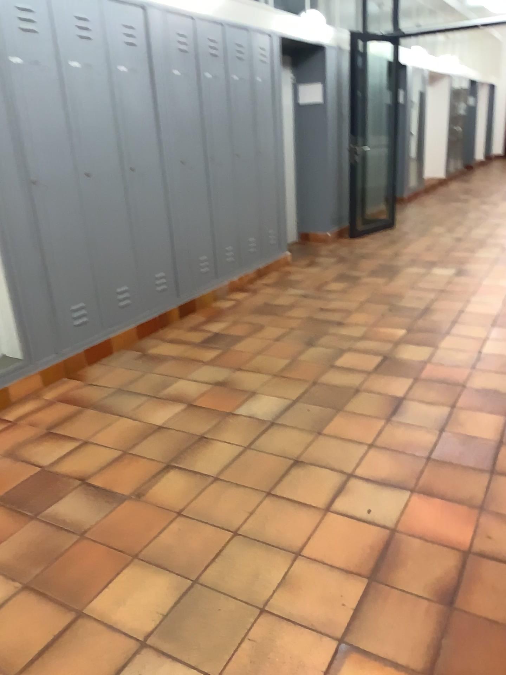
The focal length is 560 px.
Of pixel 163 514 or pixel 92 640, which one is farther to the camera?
pixel 163 514

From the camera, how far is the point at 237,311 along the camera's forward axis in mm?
4496

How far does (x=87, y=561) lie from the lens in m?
1.90

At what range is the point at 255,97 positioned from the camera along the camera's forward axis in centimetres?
495

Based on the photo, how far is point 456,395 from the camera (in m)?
2.94

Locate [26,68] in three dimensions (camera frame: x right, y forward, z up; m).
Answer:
(-1.21, 2.99, 1.40)

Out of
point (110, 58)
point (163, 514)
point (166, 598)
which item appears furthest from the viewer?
point (110, 58)

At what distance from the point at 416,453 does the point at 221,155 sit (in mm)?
3141

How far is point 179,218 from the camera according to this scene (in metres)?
4.31

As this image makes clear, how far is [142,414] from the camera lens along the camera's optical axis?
9.56 ft

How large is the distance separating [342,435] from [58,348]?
6.18ft

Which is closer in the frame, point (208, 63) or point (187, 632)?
point (187, 632)

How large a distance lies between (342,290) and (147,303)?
1778mm

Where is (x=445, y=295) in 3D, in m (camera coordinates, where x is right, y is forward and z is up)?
(1.60, 4.62, 0.29)

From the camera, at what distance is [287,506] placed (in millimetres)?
2125

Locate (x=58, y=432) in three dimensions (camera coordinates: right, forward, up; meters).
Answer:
(-0.96, 2.77, -0.51)

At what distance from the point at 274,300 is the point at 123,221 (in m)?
1.51

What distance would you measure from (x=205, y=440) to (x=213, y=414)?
26cm

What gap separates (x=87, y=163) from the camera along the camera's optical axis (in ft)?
11.3

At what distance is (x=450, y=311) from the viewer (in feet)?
13.9

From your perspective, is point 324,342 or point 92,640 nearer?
point 92,640

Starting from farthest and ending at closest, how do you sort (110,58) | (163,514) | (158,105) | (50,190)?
(158,105) → (110,58) → (50,190) → (163,514)

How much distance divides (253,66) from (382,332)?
2.66 meters
